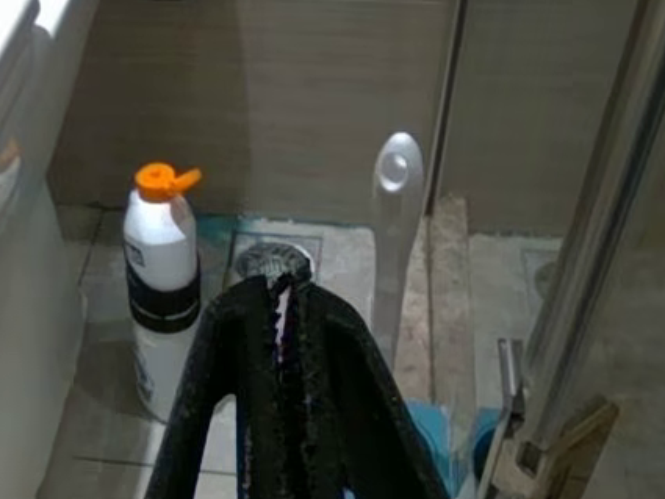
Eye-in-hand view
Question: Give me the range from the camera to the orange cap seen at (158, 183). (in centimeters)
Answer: 73

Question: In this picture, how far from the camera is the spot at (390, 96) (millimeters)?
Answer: 976

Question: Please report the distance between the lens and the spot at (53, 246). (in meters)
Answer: 0.78

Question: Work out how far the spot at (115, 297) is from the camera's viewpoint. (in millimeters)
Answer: 948

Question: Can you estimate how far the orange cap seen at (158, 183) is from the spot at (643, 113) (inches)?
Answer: 17

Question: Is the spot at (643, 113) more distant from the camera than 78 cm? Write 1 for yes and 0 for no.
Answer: 0

